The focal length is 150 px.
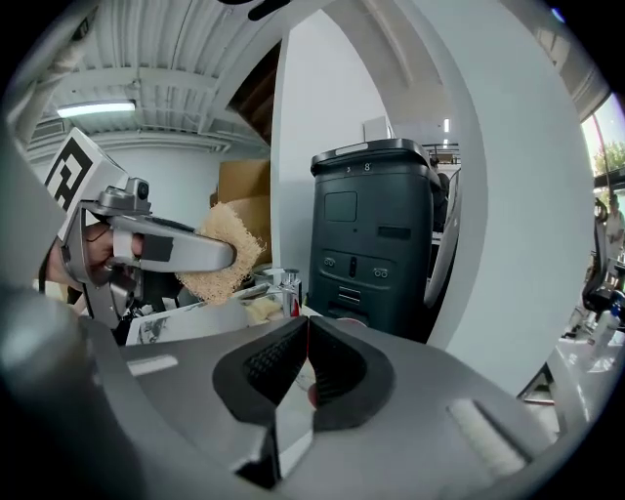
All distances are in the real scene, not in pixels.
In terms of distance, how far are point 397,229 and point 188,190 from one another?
3355 mm

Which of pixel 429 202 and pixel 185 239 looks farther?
pixel 429 202

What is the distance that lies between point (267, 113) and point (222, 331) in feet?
8.106

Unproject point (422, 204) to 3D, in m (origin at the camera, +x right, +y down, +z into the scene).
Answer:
(0.390, -0.142, 0.429)

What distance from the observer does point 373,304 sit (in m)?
0.541

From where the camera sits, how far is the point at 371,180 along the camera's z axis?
497 mm

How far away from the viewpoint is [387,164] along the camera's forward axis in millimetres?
454

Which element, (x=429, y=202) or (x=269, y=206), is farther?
(x=269, y=206)

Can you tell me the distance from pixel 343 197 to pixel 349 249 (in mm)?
213

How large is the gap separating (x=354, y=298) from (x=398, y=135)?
6.047 metres

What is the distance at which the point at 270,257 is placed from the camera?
1010 mm

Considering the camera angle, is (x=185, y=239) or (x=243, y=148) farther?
(x=243, y=148)

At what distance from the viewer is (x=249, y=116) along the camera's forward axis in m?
1.714

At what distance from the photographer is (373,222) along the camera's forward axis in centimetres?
51.4

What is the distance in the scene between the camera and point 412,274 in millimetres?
466

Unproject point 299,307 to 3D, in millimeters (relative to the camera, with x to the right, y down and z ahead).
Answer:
(-24, 141, 321)

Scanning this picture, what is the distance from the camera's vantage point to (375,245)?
0.520 metres

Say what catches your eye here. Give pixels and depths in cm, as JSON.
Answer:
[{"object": "scrubber", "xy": [248, 244], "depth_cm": 13.6}, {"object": "dark cabinet", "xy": [376, 244], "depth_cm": 51.7}]
